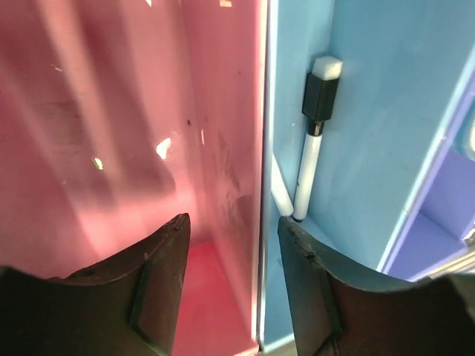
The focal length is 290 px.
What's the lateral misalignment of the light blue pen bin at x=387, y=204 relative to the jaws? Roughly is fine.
7cm to the right
